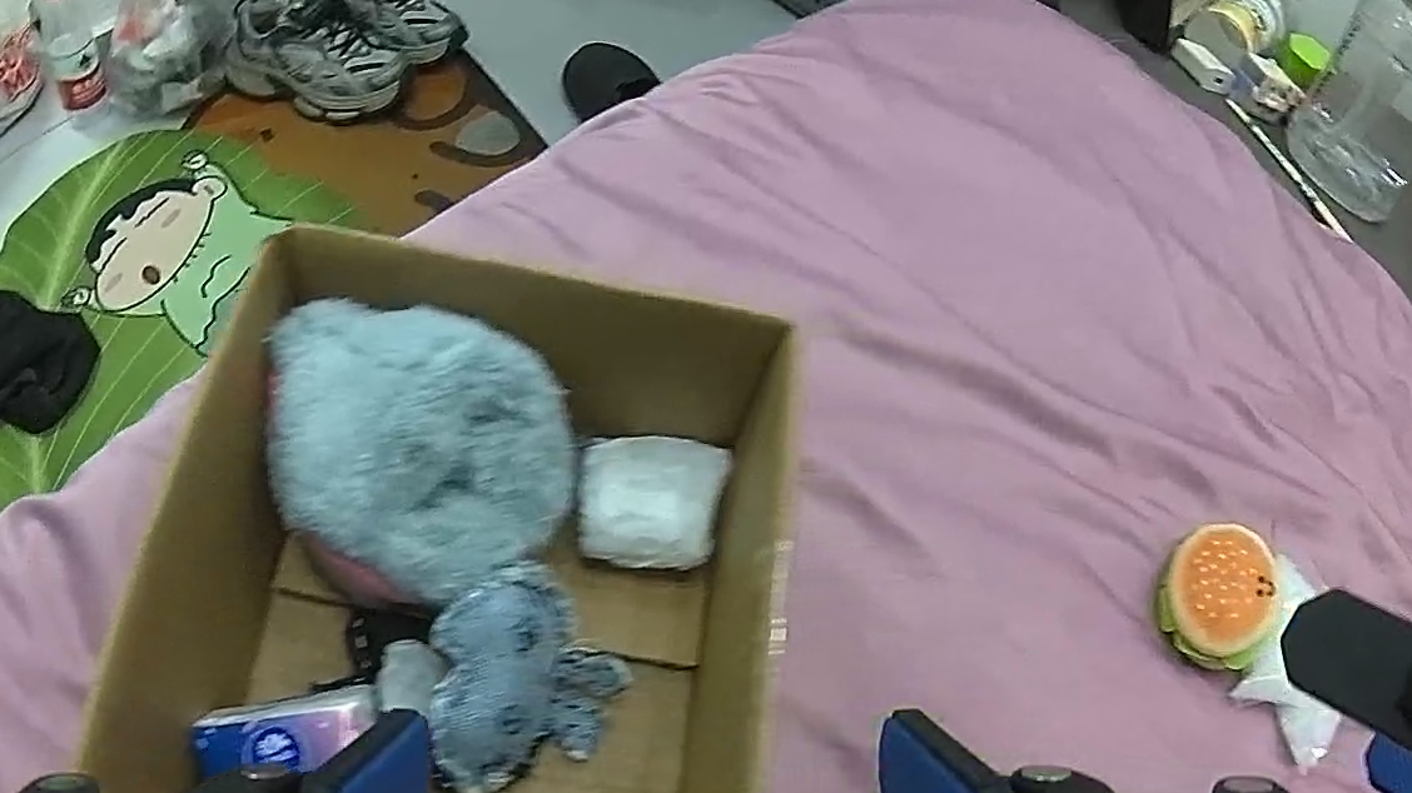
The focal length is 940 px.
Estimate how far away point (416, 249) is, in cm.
23.3
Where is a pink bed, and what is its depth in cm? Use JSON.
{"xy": [1043, 297], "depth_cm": 38.2}
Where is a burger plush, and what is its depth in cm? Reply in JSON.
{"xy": [1218, 592], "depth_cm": 30.4}
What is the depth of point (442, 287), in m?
0.24
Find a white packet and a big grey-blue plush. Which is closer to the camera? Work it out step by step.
White packet: at (651, 500), depth ≈ 27.4 cm
Big grey-blue plush: at (418, 447), depth ≈ 22.8 cm
Depths: 22.8 < 27.4
Closer to the camera: big grey-blue plush
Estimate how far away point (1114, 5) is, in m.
0.60
